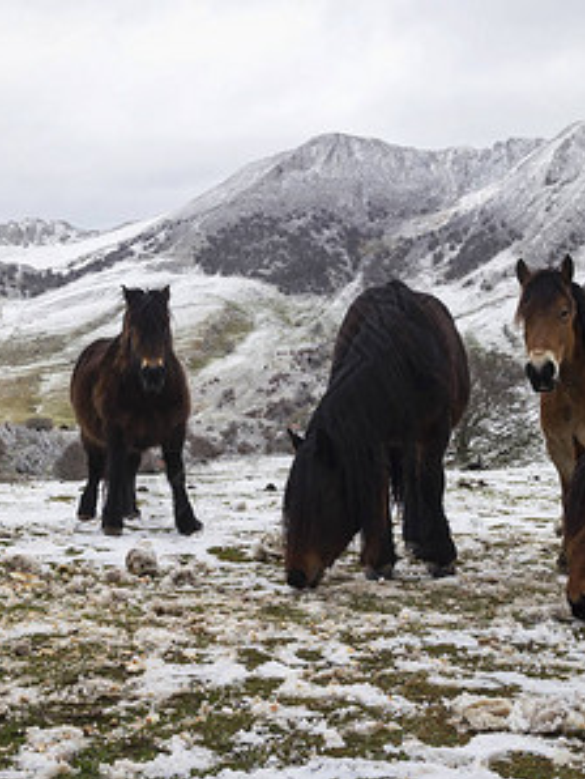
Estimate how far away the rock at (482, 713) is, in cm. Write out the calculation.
Opposite edges: (450, 710), (511, 715)
Physical size ≈ 27.5 cm
Size in the image = √((511 − 450)² + (715 − 710)²) = 61 px
Focal length ≈ 760 px
Depth = focal length × physical size ÷ size in the image = 760 × 27.5 ÷ 61 = 342.6 cm
